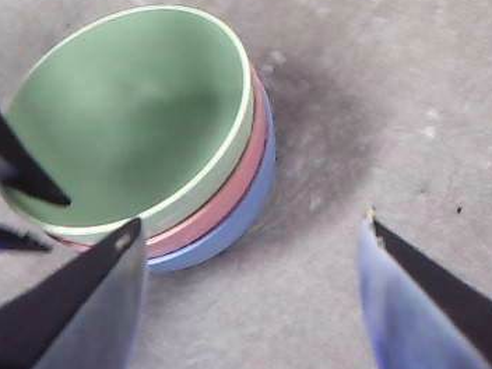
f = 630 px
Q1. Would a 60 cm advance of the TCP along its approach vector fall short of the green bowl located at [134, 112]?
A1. No

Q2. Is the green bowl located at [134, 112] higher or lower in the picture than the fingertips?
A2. The green bowl located at [134, 112] is higher in the picture.

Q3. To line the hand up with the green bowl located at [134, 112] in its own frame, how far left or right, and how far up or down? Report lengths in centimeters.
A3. You'd move 7.8 cm left and 8.1 cm down.

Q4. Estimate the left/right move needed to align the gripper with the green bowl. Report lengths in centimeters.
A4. Close to 7.8 cm left.

